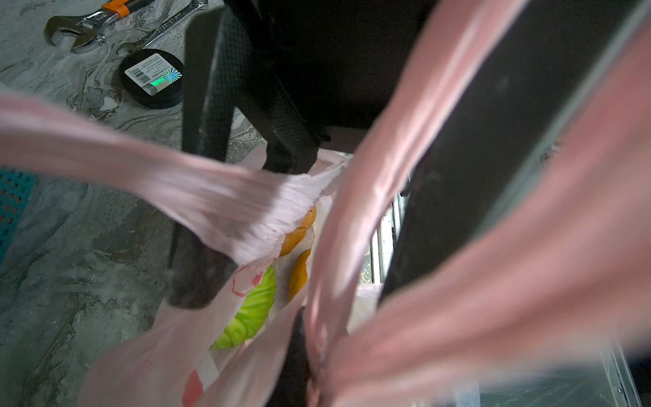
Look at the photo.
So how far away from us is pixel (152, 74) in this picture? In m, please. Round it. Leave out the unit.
0.32

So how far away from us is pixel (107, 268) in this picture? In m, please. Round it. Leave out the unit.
0.26

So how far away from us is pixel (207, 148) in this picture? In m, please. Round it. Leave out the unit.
0.07

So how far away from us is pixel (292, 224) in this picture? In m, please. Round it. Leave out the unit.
0.09

